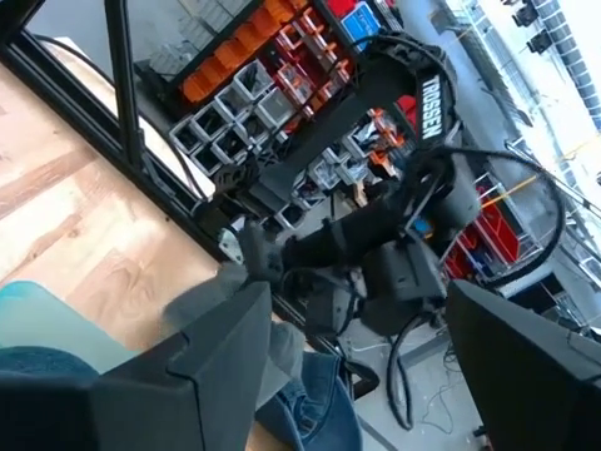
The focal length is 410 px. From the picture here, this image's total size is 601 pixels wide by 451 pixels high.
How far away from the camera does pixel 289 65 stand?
216.3 centimetres

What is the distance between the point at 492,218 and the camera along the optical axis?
5272mm

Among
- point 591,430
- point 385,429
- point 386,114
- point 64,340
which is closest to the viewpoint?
point 591,430

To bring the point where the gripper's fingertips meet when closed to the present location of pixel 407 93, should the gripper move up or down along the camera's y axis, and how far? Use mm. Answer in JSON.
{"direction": "up", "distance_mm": 194}

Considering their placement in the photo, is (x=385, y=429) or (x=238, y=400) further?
(x=385, y=429)

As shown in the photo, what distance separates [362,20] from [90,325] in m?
2.02

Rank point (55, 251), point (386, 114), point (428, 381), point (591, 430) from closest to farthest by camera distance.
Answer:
point (591, 430)
point (55, 251)
point (386, 114)
point (428, 381)

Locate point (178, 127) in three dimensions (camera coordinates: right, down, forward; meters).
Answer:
(-0.665, -0.538, 2.244)

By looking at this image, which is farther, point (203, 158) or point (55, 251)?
point (203, 158)

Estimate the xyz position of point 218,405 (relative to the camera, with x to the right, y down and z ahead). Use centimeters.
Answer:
(-1.4, 3.0, 6.8)

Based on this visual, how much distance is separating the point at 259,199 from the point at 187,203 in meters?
0.13

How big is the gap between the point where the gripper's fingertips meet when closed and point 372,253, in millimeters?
273

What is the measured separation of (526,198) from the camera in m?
5.36

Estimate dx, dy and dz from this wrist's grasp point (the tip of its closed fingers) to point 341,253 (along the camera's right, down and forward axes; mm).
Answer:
(27, 9, 303)

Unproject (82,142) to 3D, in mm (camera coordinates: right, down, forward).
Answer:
(-296, -113, 560)

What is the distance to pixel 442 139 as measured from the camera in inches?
15.29

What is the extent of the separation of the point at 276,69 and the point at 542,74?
11.338 feet

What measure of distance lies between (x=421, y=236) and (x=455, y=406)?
4139mm

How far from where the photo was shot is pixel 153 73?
2.58 m

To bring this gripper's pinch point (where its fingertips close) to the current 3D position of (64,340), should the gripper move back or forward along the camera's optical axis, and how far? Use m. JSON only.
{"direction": "forward", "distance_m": 0.236}

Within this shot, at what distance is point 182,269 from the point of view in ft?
1.87

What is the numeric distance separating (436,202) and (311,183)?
1.96 meters

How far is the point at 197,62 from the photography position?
2.49 m

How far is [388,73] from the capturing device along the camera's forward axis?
520 millimetres

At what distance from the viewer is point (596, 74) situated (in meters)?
3.77

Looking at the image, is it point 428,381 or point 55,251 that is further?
point 428,381

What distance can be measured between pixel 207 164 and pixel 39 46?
5.665 ft
